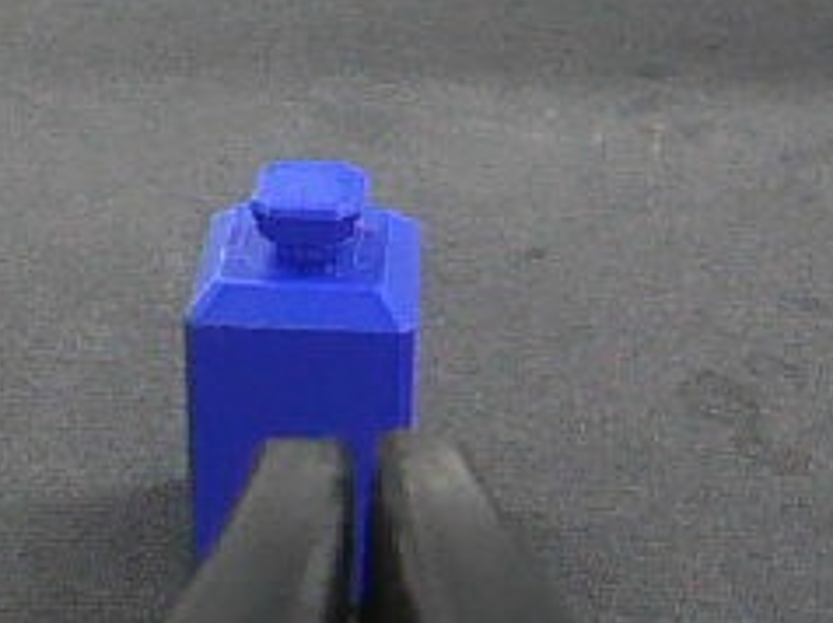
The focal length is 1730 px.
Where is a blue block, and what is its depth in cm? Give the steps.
Pixel: (306, 295)
Edge pixels: (187, 367), (415, 379)
Apparent size = √((415 − 187)² + (379 − 367)²) = 228 px
Actual size ≈ 4.4 cm
Depth = focal length × actual size / apparent size = 1730 × 4.4 / 228 = 33.4 cm
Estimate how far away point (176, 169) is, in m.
0.55
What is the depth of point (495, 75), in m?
0.63
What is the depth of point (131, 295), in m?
0.48
